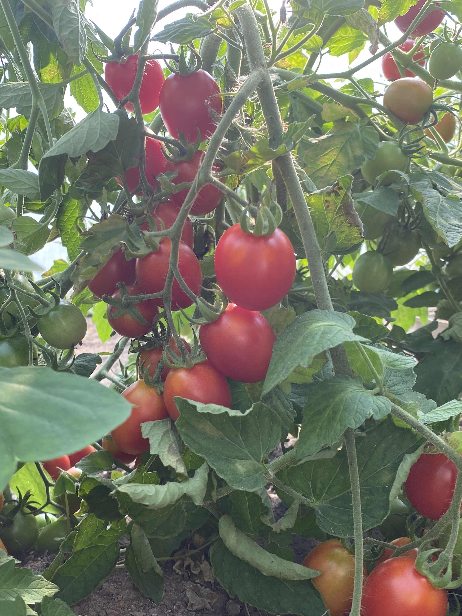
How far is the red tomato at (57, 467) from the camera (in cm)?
67.2
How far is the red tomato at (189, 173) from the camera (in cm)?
49.5
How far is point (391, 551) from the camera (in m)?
0.488
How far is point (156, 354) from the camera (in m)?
0.509
